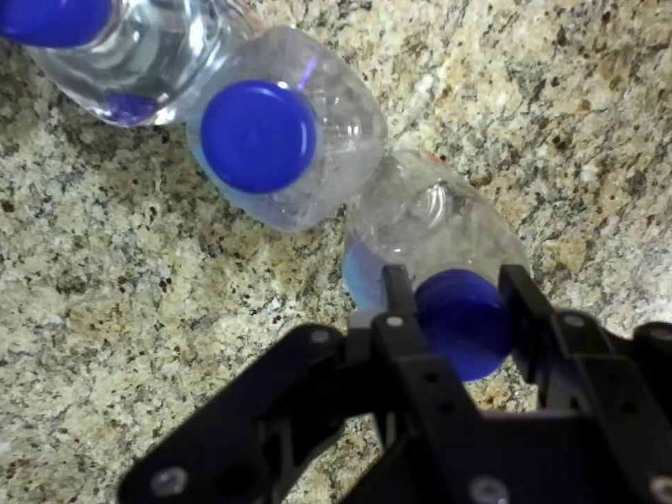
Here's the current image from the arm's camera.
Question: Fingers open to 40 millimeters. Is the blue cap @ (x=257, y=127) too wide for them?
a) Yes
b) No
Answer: b

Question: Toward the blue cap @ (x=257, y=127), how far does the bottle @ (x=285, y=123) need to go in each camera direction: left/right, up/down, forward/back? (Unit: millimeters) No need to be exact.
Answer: left 7 millimeters, down 1 millimeter and back 0 millimeters

